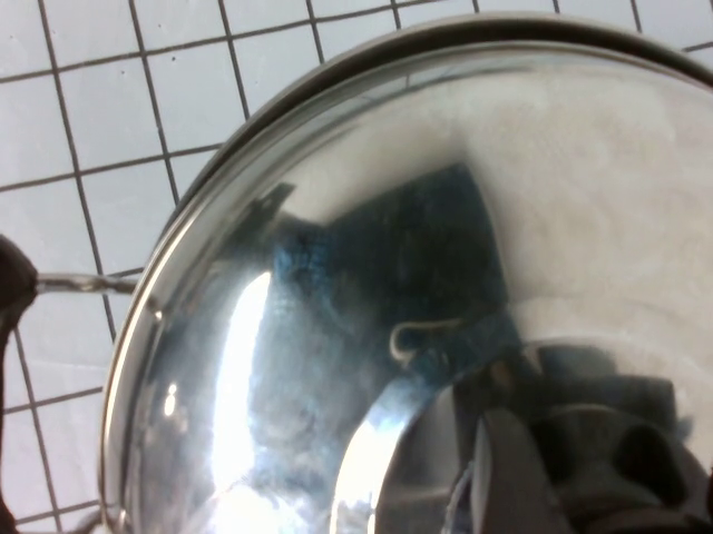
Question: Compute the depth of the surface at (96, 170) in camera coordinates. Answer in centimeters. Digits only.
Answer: 32.6

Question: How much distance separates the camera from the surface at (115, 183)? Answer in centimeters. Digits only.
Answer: 32.7

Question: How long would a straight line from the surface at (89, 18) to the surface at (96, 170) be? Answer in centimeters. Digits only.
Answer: 7.5

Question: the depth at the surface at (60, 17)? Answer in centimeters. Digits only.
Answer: 33.0

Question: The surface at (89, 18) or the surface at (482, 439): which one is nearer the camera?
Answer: surface at (482, 439)

